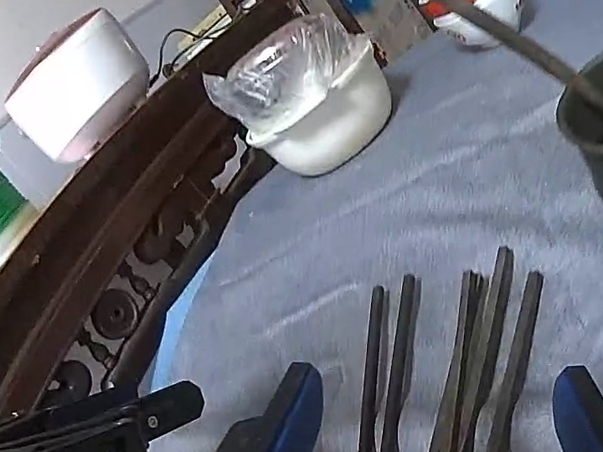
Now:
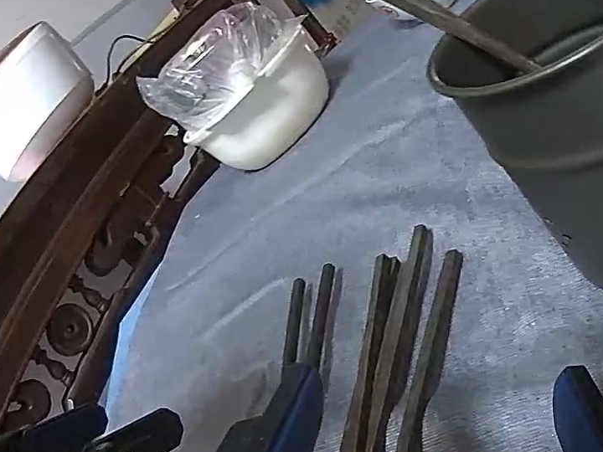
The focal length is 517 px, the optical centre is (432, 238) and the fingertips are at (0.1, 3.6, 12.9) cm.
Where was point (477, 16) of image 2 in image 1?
[593, 75]
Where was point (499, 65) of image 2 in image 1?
out of view
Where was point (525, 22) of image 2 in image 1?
out of view
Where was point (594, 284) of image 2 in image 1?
out of view
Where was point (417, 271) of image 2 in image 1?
[501, 287]
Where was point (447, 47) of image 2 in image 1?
[569, 102]
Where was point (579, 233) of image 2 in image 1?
out of view
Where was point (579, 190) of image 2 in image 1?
out of view
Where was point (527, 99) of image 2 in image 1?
out of view
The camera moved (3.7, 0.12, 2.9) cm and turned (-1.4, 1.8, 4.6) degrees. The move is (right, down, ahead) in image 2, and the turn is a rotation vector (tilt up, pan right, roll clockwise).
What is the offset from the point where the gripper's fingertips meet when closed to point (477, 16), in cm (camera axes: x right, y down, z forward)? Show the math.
Match in image 1: (593, 75)
Lens distortion: too large to triangulate
Estimated depth: about 17.0 cm
Right of the camera: about 1.6 cm
Down from the camera: about -7.9 cm
Offset = (right, down, depth) - fingertips = (1.6, -7.9, 17.0) - (0.1, 3.6, 12.9) = (1.5, -11.5, 4.1) cm
Would the fingertips close on that exact spot? no
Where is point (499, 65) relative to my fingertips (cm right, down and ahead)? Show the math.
Match in image 1: out of view, so can't triangulate
Estimated depth: about 17.9 cm
Right of the camera: about 2.5 cm
Down from the camera: about -6.3 cm
Offset = (right, down, depth) - fingertips = (2.5, -6.3, 17.9) - (0.1, 3.6, 12.9) = (2.4, -9.9, 5.0) cm
Would the fingertips close on that exact spot? no
